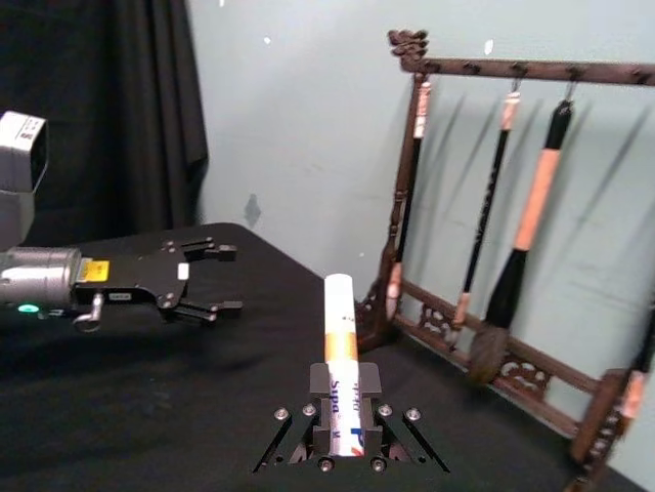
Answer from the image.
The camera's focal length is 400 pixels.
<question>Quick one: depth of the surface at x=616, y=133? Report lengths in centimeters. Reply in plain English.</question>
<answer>The surface at x=616, y=133 sits 32.5 centimeters from the camera.</answer>
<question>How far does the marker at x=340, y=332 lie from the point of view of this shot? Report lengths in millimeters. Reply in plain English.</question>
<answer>The marker at x=340, y=332 sits 165 millimeters from the camera.</answer>
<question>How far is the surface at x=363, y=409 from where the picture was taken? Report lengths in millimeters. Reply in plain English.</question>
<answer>The z-distance from the camera to the surface at x=363, y=409 is 143 millimeters.</answer>
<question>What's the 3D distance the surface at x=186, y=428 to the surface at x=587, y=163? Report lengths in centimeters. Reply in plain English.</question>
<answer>The surface at x=186, y=428 and the surface at x=587, y=163 are 43.7 centimeters apart.</answer>
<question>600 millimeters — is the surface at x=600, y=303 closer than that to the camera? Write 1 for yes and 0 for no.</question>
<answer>1</answer>
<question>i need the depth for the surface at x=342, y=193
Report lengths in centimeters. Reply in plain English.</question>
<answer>Measured from the camera, the surface at x=342, y=193 is 61.8 centimeters away.</answer>
